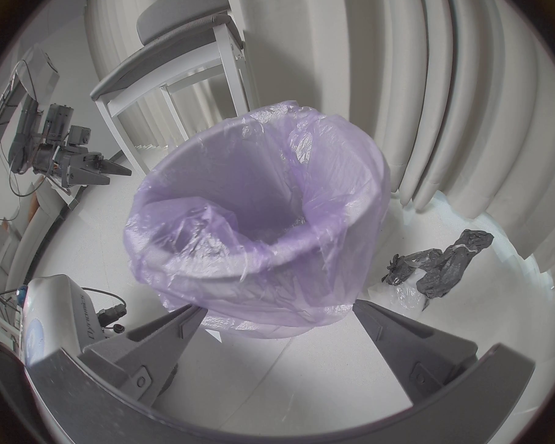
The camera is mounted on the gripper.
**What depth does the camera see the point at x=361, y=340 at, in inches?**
7.8

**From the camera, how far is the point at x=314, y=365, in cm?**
19.0

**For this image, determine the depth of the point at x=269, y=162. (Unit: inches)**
8.6

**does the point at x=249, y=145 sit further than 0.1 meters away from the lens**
Yes.

